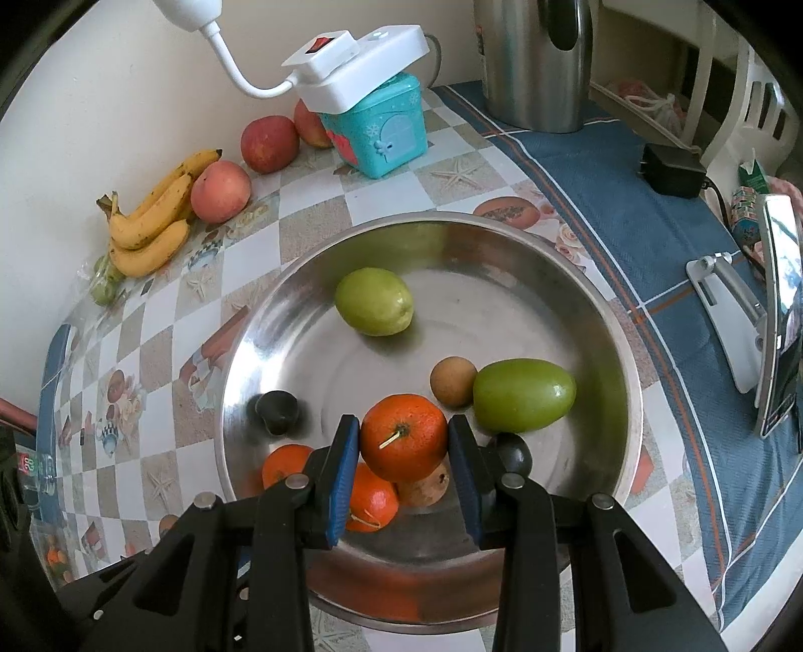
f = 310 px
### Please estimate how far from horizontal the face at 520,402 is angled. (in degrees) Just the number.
21

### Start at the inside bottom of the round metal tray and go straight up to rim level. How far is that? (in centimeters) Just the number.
3.2

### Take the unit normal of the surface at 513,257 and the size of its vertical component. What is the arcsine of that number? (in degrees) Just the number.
31

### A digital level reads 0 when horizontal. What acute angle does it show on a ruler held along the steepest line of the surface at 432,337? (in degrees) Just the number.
3

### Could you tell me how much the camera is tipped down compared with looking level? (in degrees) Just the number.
62

